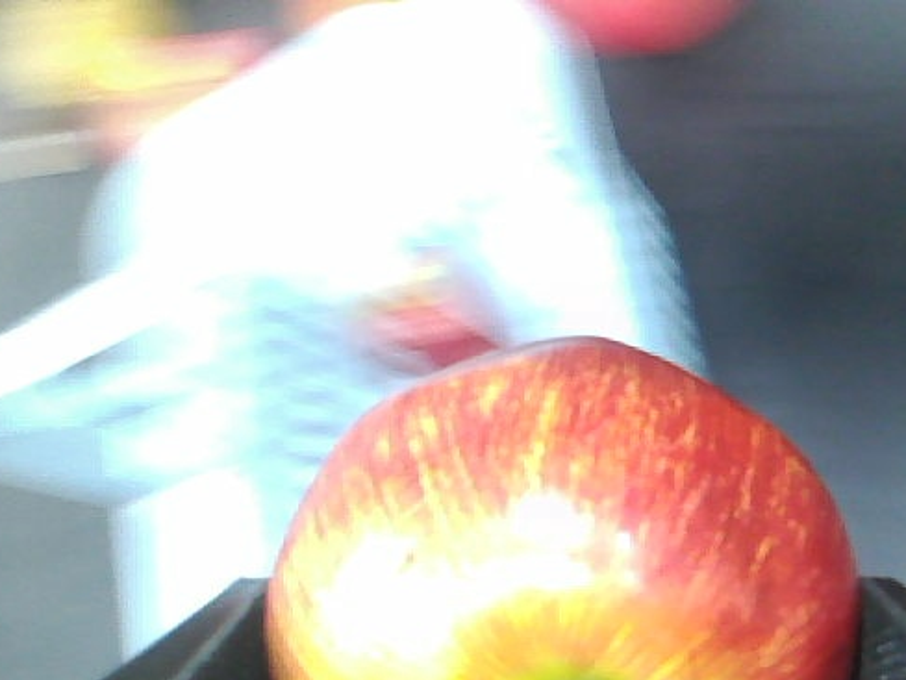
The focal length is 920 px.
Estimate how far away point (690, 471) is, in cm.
10.8
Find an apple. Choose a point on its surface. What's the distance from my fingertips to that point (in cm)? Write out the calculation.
Where the fingertips would meet: at (560, 647), depth ≈ 12.0 cm
Apple: at (562, 603), depth ≈ 9.9 cm
Ahead = object depth - fingertip depth = 9.9 - 12.0 = -2.1 cm
Right of the fingertips ≈ 0.0 cm
Down from the fingertips ≈ -1.0 cm
Straight-line distance = √(ahead² + right² + down²) = √((-2.1)² + 0.0² + (-1.0)²) = 2.3 cm
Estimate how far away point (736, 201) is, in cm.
47.4
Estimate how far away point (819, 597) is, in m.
0.105
